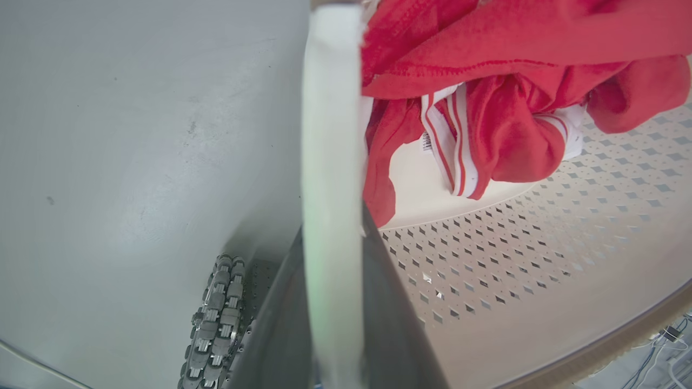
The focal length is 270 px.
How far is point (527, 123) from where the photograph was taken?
0.619 ft
